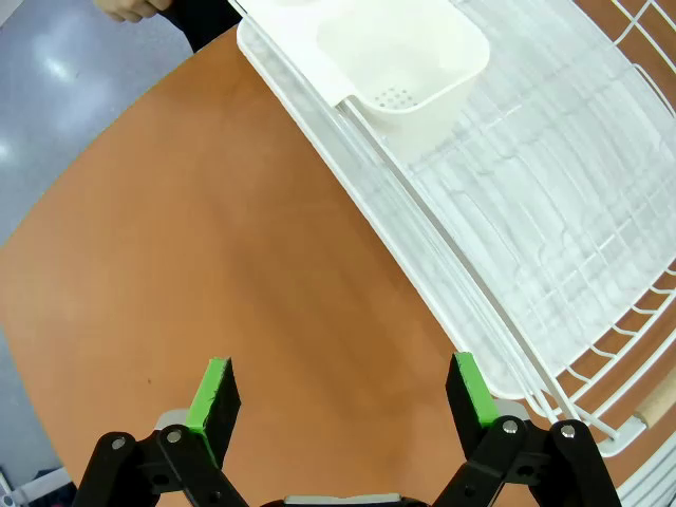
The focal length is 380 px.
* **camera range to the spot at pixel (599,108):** 280 mm
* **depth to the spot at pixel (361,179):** 296 mm
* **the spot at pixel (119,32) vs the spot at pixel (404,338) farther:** The spot at pixel (119,32)
